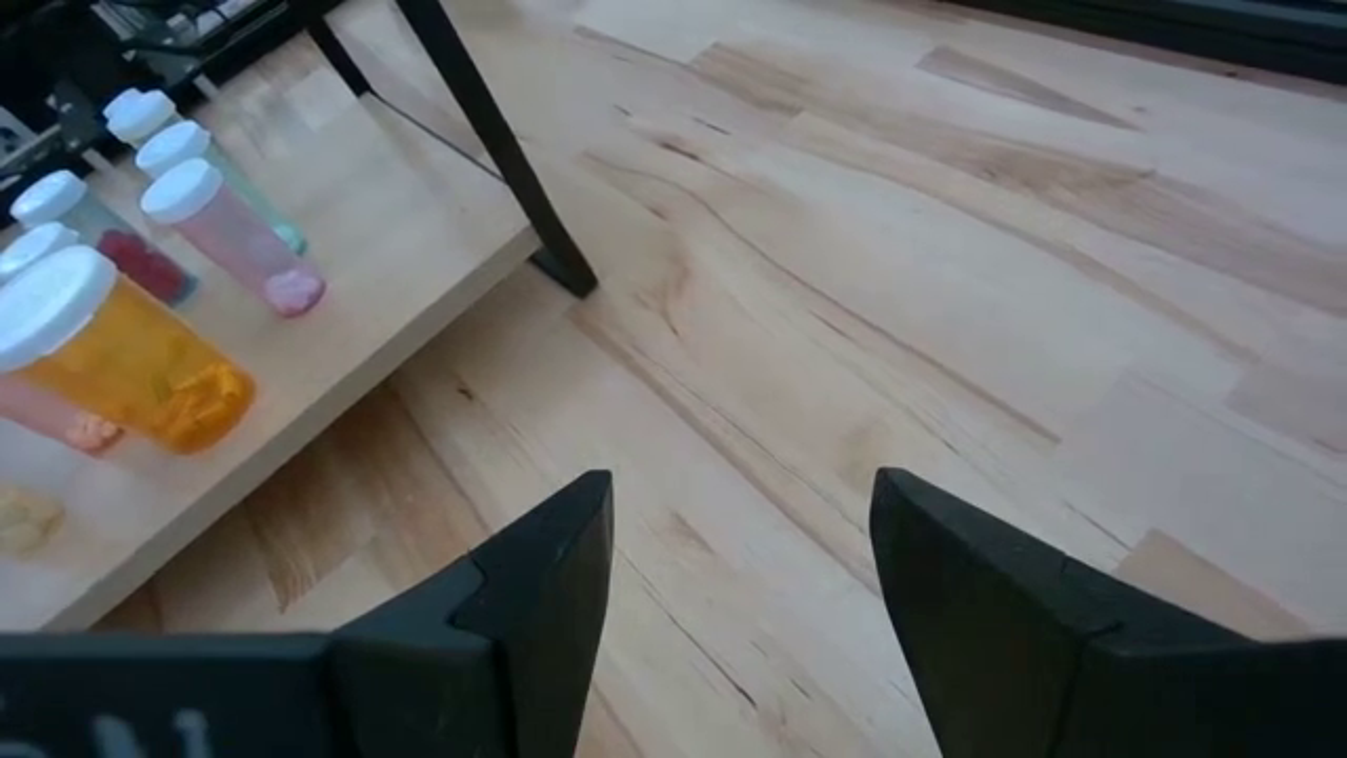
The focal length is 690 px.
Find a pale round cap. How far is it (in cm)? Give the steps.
Pixel: (179, 144)
Opposite edges: (136, 164), (207, 131)
Size in the image = √((207 − 136)² + (164 − 131)²) = 78 px
Actual size ≈ 2.9 cm
Distance from the camera = focal length × actual size ÷ size in the image = 690 × 2.9 ÷ 78 = 25.7 cm
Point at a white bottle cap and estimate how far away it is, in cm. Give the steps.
Pixel: (179, 192)
Opposite edges: (154, 219), (208, 165)
Size in the image = √((208 − 154)² + (219 − 165)²) = 76 px
Actual size ≈ 2.6 cm
Distance from the camera = focal length × actual size ÷ size in the image = 690 × 2.6 ÷ 76 = 23.6 cm
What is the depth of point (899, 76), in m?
0.317
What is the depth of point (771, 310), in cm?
26.1
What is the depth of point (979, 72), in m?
0.302
